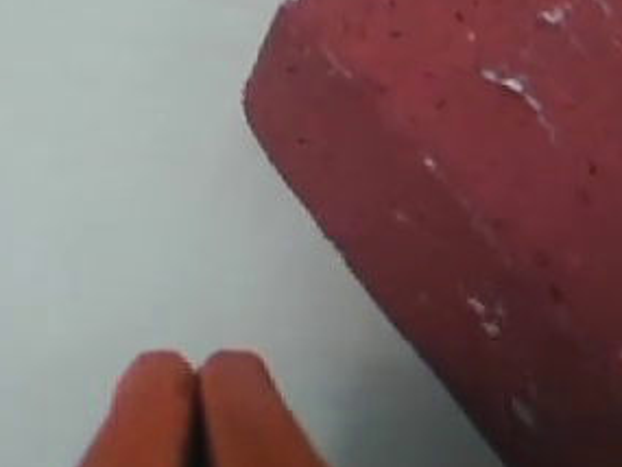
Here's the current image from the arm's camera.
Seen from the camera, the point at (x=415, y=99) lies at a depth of 15.0 centimetres.
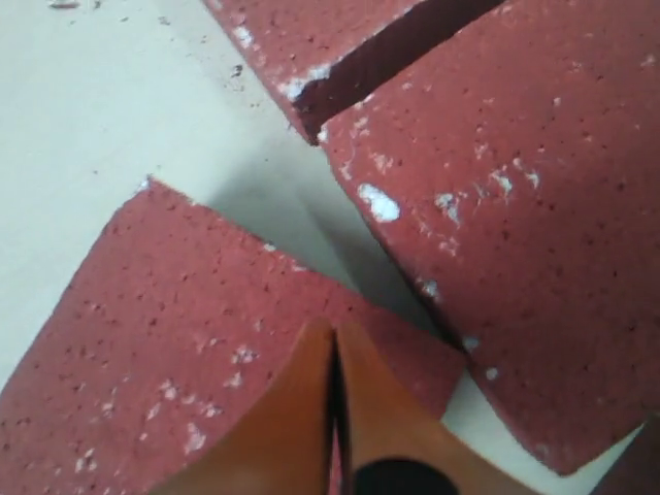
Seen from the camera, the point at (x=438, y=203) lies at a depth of 15.2 centimetres.
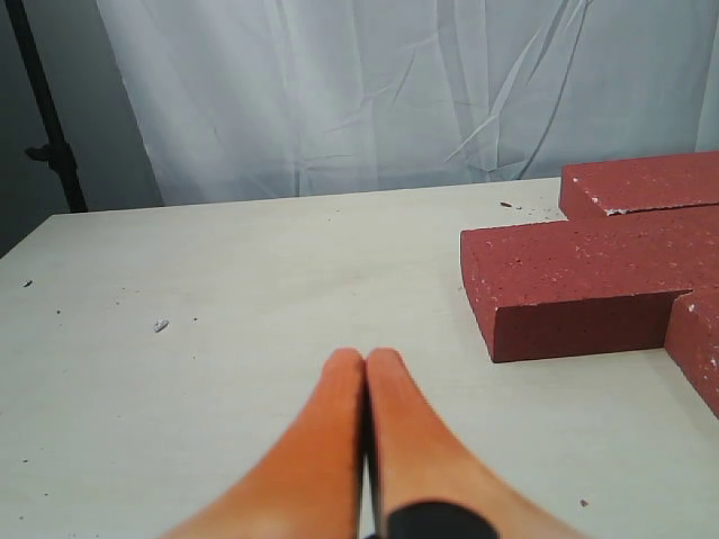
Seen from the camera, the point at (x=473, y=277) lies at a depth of 44.7 centimetres.
